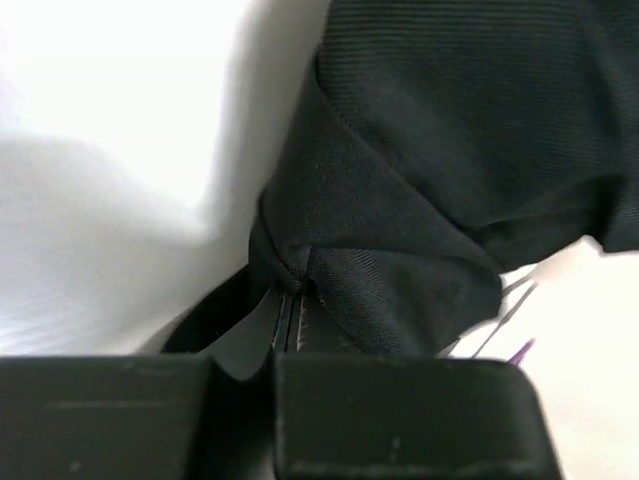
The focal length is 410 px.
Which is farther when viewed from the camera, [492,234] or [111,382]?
[492,234]

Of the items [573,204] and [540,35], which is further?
[573,204]

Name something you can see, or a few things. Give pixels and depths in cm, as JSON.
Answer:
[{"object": "clothing", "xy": [404, 195], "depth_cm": 12.9}]

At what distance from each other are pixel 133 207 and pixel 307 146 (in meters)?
0.052

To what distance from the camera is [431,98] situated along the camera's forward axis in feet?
0.397

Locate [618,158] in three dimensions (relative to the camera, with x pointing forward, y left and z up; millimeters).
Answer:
(139, -100, 27)

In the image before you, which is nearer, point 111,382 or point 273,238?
point 111,382

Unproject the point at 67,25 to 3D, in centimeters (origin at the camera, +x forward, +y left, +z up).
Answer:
(7.9, 4.9, 4.1)

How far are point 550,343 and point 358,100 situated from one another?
683mm

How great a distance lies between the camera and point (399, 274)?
14.7cm

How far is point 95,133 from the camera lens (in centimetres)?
9.4

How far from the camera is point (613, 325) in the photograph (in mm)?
606

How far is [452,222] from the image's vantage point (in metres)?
0.147

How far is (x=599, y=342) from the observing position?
0.622m

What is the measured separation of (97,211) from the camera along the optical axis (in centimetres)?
10.7

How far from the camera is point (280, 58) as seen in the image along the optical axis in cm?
11.3
